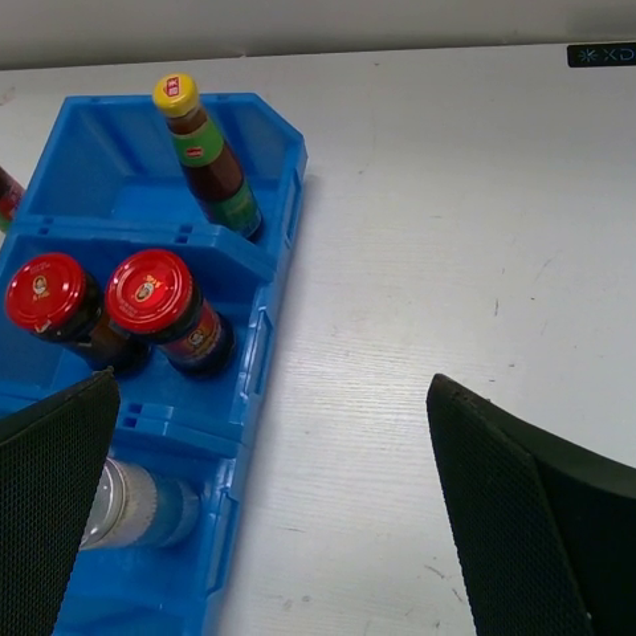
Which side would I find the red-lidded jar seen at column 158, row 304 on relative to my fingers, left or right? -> left
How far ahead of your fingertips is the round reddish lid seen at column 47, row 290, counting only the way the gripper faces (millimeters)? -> 189 mm
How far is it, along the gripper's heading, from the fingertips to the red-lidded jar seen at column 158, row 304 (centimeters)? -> 16.6 cm
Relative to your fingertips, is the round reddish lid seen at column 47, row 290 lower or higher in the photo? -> higher
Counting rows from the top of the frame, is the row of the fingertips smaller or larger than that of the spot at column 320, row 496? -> smaller
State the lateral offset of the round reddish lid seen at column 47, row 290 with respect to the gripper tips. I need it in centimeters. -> left: 18.4 cm
